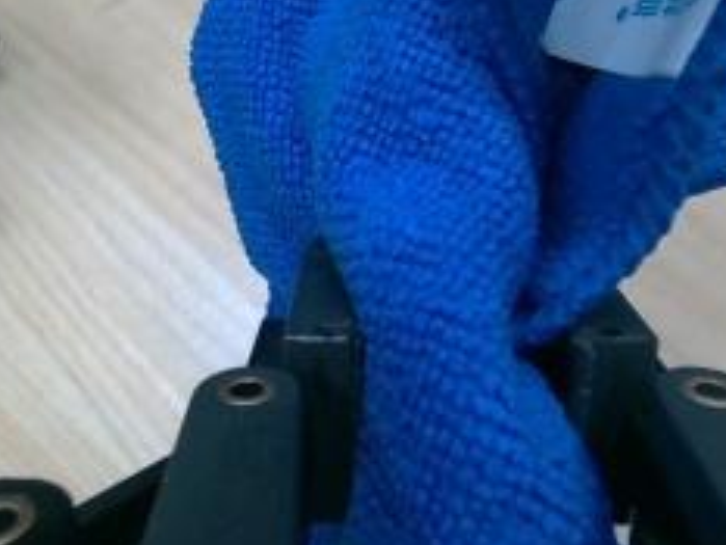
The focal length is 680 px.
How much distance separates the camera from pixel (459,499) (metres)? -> Looks like 0.072 m.
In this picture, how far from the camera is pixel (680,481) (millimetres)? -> Around 64 mm.
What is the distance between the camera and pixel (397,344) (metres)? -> Around 0.076 m.
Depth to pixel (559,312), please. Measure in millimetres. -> Depth: 80 mm.
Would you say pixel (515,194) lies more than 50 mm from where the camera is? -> yes
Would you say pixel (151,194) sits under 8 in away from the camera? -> no
